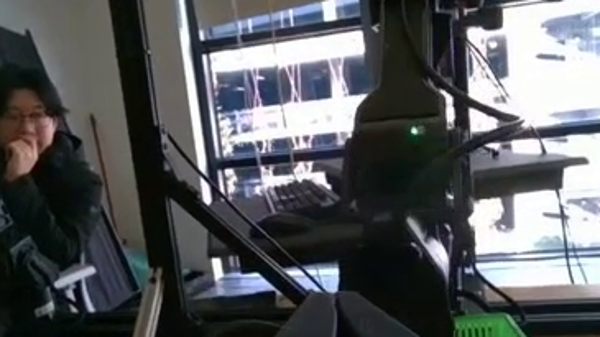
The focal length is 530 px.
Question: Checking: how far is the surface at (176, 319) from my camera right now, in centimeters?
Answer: around 70.9 centimeters

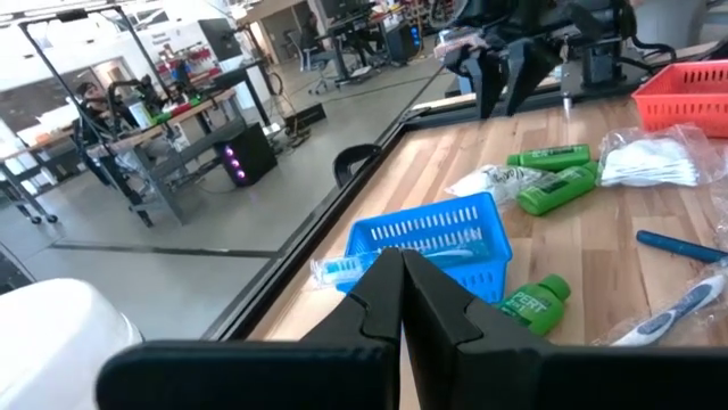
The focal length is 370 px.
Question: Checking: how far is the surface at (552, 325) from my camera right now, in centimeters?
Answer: around 28.2 centimeters

